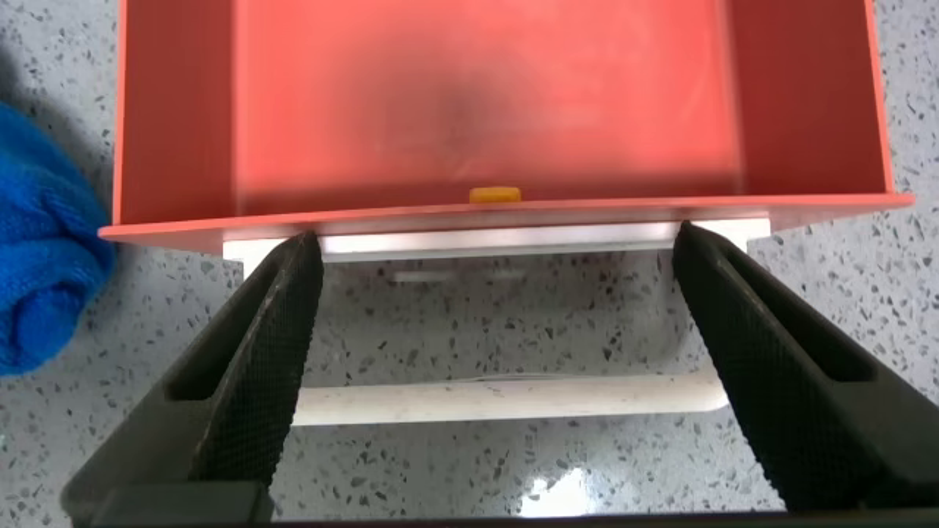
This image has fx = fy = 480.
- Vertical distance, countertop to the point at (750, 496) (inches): 0.0
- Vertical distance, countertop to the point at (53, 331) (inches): 1.3
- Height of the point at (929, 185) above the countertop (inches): 0.0
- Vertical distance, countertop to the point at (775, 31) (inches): 1.3
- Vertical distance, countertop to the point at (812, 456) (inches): 3.8
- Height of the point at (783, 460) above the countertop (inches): 3.5
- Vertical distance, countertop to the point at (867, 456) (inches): 4.2
